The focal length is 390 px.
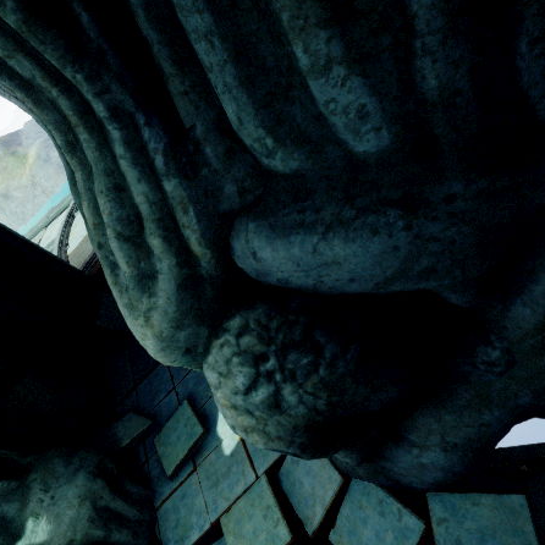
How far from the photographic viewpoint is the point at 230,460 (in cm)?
511

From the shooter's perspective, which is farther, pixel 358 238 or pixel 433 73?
pixel 358 238

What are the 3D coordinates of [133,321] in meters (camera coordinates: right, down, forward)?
(-0.96, 0.34, 2.77)

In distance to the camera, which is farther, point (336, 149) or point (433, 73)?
point (336, 149)

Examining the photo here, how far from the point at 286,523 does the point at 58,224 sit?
48.0 feet

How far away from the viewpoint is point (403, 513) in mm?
3562

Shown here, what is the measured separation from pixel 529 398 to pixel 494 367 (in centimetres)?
38

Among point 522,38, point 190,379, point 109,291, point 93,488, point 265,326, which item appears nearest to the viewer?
point 522,38

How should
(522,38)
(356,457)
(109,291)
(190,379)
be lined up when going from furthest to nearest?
(109,291) → (190,379) → (356,457) → (522,38)

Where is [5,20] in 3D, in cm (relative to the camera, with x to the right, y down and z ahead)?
(-122, -116, 179)

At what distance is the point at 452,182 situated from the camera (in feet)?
5.91

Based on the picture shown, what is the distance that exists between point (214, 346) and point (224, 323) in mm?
166

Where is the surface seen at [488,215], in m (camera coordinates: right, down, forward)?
(1.05, -0.28, 1.87)

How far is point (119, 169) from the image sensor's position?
2339 millimetres

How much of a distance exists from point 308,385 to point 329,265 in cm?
83

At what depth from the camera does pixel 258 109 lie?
1.79m

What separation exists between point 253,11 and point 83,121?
4.04 feet

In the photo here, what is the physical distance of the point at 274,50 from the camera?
1632mm

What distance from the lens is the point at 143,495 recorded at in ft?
18.0

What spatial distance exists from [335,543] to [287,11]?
14.6ft

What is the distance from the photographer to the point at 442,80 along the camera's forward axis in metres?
1.50

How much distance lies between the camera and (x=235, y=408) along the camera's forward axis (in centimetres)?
266

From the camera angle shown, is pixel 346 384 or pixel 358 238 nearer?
pixel 358 238
